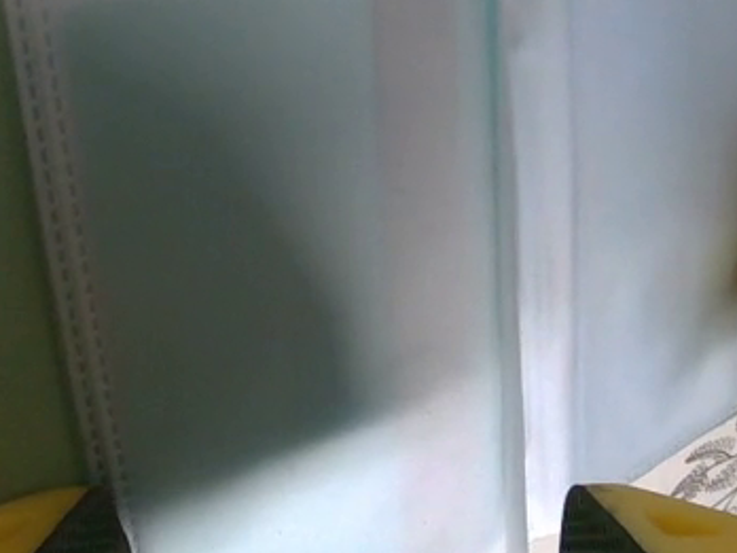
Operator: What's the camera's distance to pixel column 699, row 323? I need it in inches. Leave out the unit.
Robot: 6.3
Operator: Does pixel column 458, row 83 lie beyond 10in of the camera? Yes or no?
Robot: No.
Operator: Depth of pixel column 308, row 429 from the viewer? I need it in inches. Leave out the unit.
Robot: 4.2
